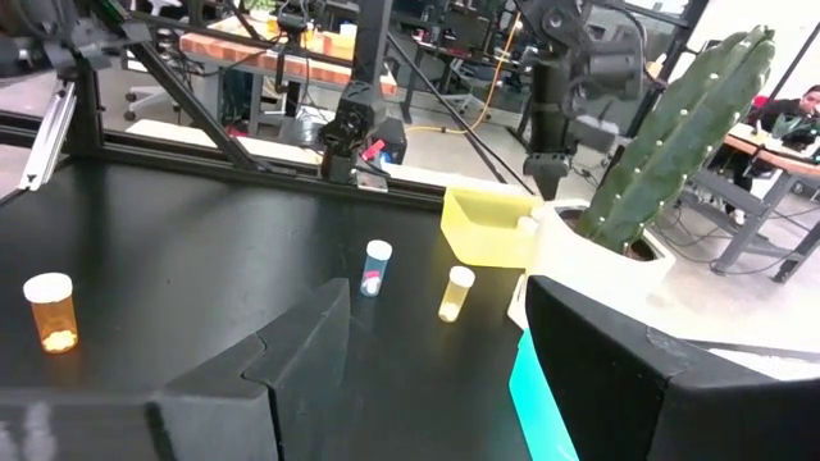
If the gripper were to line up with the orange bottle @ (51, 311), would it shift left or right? left
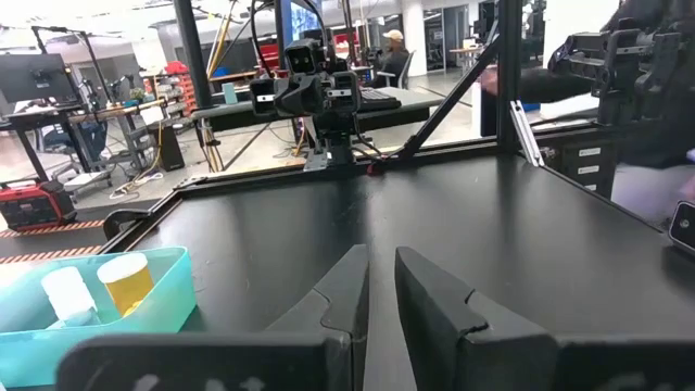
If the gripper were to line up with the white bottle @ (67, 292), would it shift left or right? left
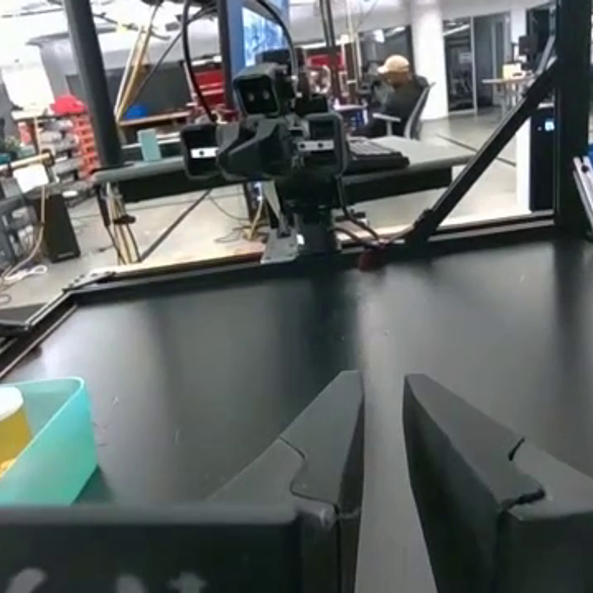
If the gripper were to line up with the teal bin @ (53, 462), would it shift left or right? left
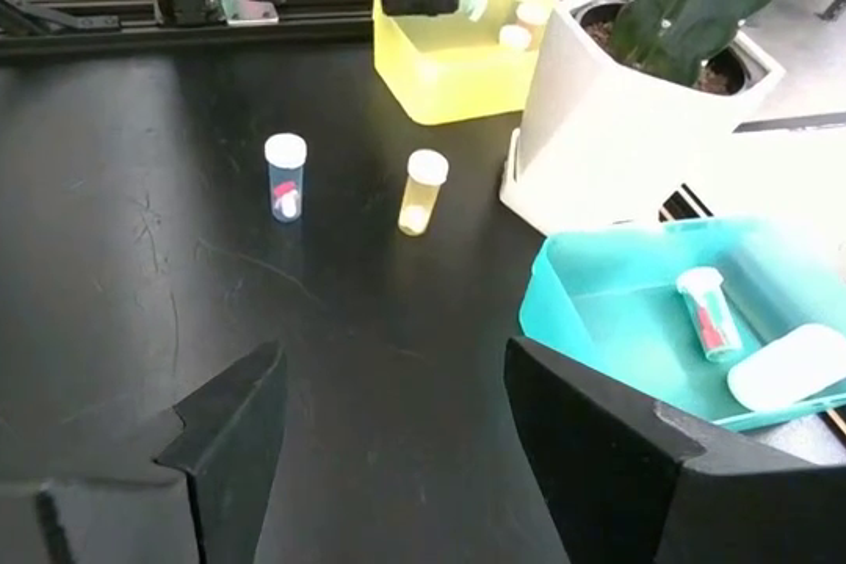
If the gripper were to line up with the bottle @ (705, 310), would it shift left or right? right
